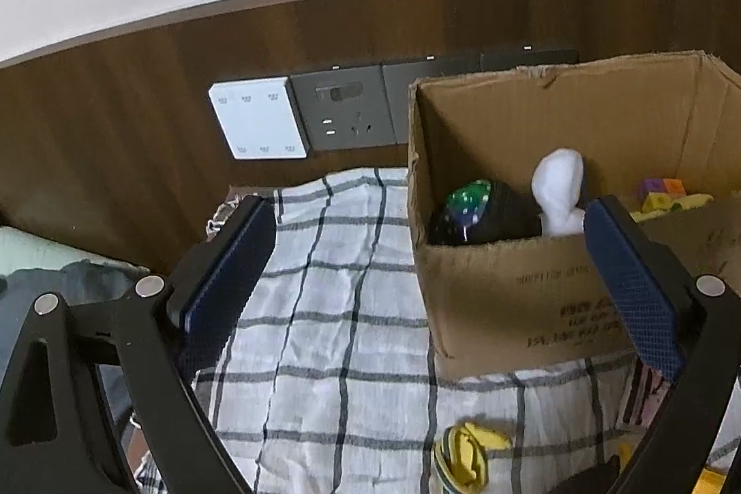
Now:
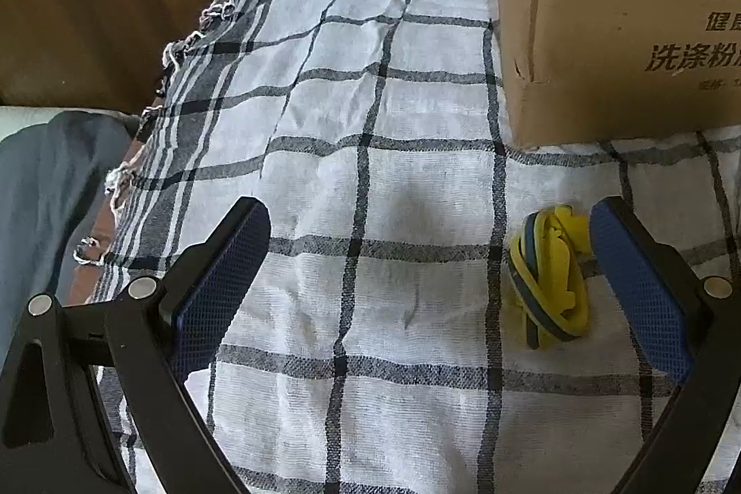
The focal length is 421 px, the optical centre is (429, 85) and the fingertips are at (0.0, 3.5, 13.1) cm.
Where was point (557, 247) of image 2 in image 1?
[465, 446]
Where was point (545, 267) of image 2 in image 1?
[456, 458]
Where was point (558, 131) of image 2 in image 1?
[475, 367]
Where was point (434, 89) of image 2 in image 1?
[391, 333]
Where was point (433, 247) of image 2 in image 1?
[390, 441]
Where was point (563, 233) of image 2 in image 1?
[470, 436]
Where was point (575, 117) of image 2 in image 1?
[486, 360]
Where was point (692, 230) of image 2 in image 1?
[570, 429]
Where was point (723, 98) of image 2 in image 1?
[602, 337]
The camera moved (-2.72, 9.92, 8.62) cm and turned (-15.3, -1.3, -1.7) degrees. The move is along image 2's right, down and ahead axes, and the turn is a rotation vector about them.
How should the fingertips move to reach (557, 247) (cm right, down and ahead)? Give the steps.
Same point in image 1: (465, 446)
Lens distortion: large, but it has little effect on this depth
With the camera's turn undone = (465, 446) rotated by (15.3, 1.3, 1.7) degrees = (461, 285)
Disparity in x = 461 - 557 = -96 px
Pixels from centre = 461 - 429 = 32 px
Depth = (focal length * move right - pixels from centre * move ahead) / disparity = (421 * (-2.72) - 32 * 8.62) / (-96) = (-1145.12 - 275.84) / (-96) = -1420.96 / (-96) = 14.8 cm
Right of the camera: about 5.0 cm
Down from the camera: about 6.3 cm
From the fingertips = (right, down, depth) - fingertips = (5.0, 6.3, 14.8) - (0.0, 3.5, 13.1) = (5.0, 2.8, 1.7) cm
Would closing now pinch that exact spot? no
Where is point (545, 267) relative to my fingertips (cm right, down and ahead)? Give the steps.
Same point in image 1: (456, 458)
Lens distortion: large, but it has little effect on this depth
With the camera's turn undone = (456, 458) rotated by (15.3, 1.3, 1.7) degrees = (453, 293)
Disparity in x = 453 - 545 = -92 px
Pixels from centre = 453 - 429 = 24 px
Depth = (focal length * move right - pixels from centre * move ahead) / disparity = (421 * (-2.72) - 24 * 8.62) / (-92) = (-1145.12 - 206.88) / (-92) = -1352 / (-92) = 14.7 cm
Right of the camera: about 4.5 cm
Down from the camera: about 7.1 cm
From the fingertips = (right, down, depth) - fingertips = (4.5, 7.1, 14.7) - (0.0, 3.5, 13.1) = (4.5, 3.6, 1.6) cm
Would closing now pinch that exact spot? no
